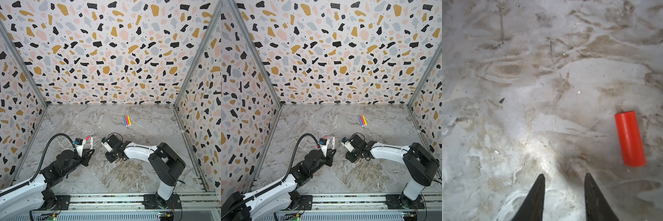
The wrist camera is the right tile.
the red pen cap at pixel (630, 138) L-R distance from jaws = 5.3 centimetres right
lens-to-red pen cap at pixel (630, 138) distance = 9.9 centimetres
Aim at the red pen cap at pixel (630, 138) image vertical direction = Up
